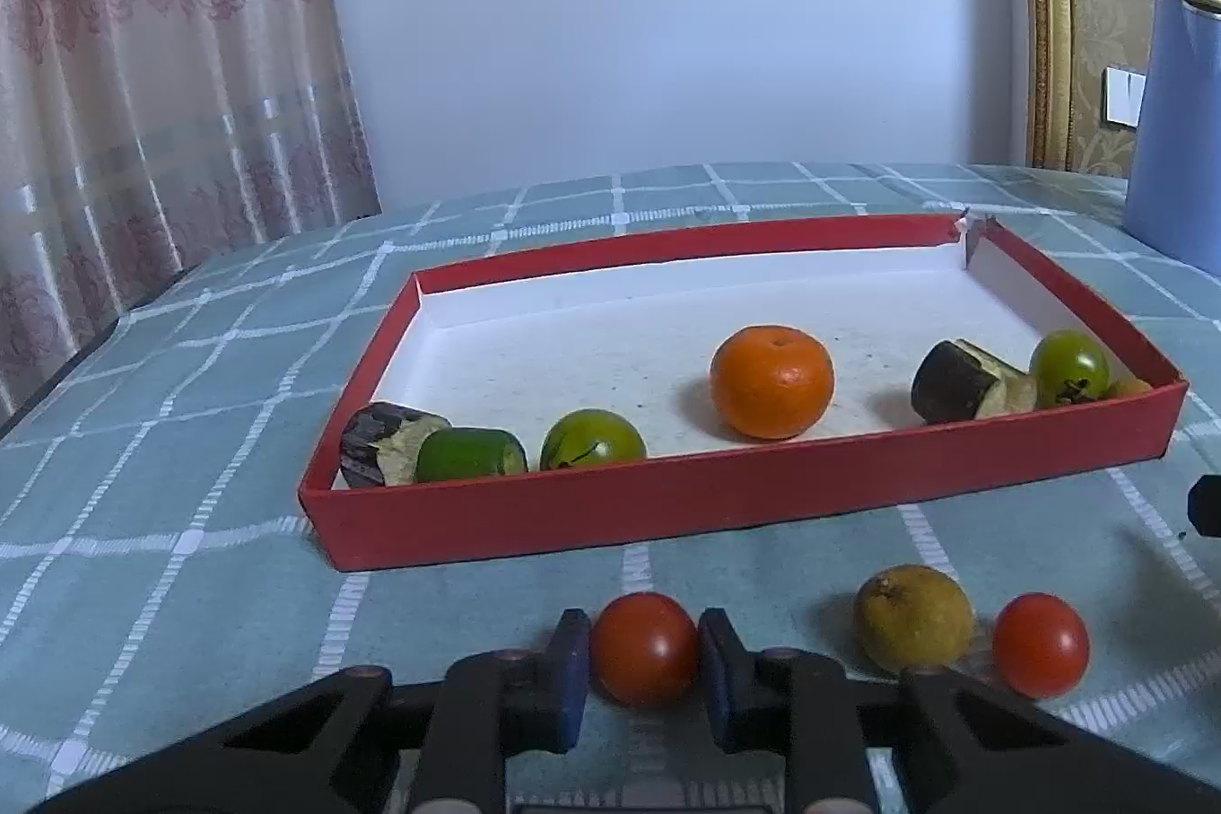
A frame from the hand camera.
(1) Which side of the photo, bottom or top, should a crop start from so that the yellowish fruit at (913, 614) disappears before the green tomato at (589, 435)?
A. top B. bottom
Solution: B.
(2) Which side of centre, right or left, is the only one the yellowish fruit at (913, 614) is present in?
A. left B. right
Solution: B.
(3) Which edge of the image, left or right, should be trimmed inward to remove the green tomato at (589, 435) while keeping the yellowish fruit at (913, 614)?
A. left B. right
Solution: A.
(4) If only the right half of the picture were kept, would the small red tomato at (1038, 642) be cropped out?
A. yes B. no
Solution: B.
